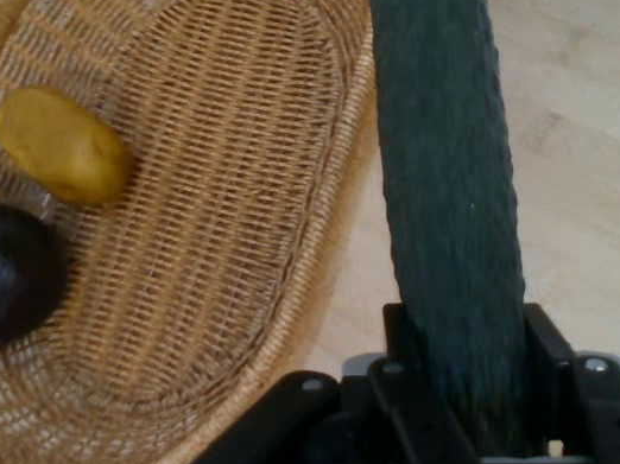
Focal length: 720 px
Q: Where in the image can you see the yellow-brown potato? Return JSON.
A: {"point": [61, 146]}
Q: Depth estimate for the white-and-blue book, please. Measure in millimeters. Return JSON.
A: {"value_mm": null}
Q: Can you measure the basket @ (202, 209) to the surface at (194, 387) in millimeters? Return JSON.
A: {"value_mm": 103}
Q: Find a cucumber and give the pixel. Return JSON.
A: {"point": [444, 163]}
